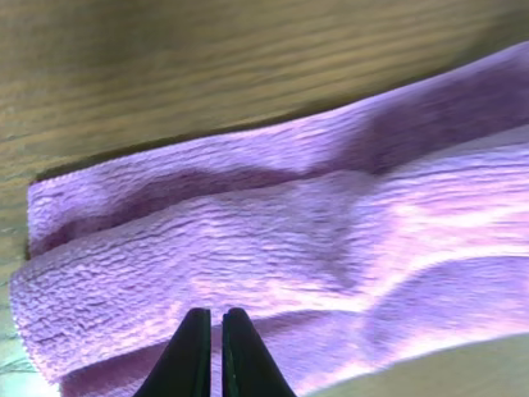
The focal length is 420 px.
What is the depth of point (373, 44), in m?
0.210
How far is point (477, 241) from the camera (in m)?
0.180
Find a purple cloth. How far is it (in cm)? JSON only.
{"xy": [398, 220], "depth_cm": 17.1}
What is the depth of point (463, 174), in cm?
16.5
